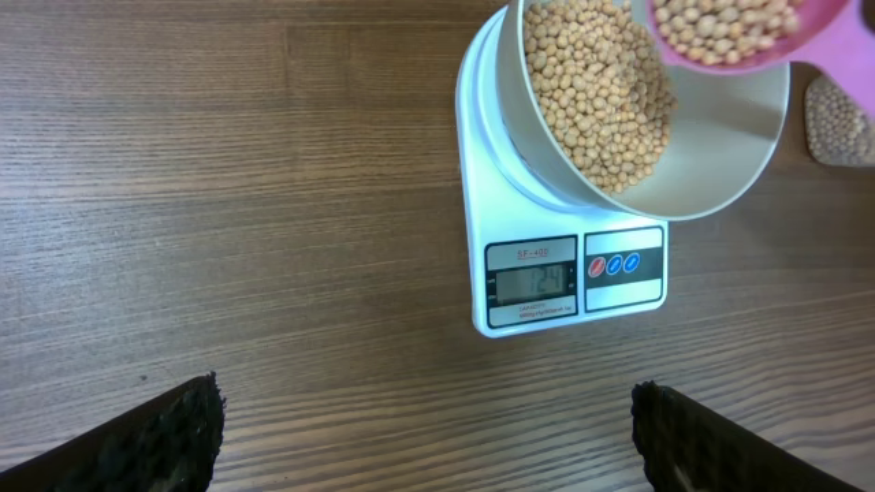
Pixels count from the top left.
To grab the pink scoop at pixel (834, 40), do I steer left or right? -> Right
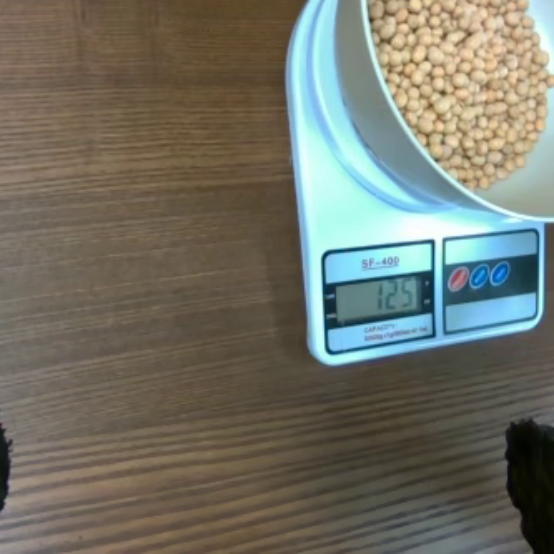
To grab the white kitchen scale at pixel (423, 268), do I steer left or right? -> Right
